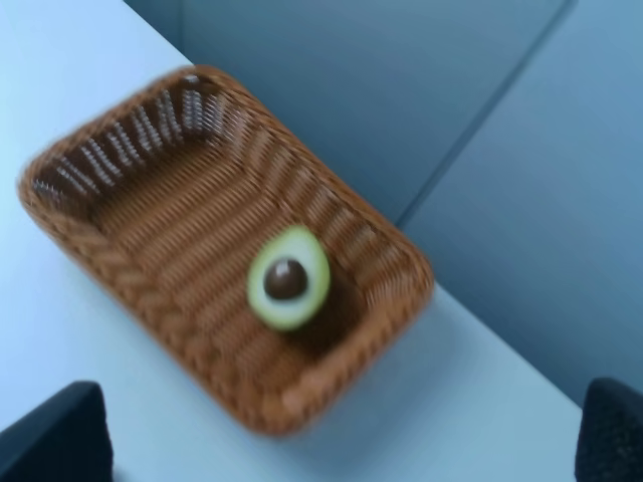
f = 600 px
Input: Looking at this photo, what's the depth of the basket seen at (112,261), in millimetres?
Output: Approximately 452mm
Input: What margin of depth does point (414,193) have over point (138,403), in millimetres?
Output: Approximately 223mm
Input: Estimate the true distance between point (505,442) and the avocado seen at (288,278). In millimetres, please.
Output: Approximately 224mm
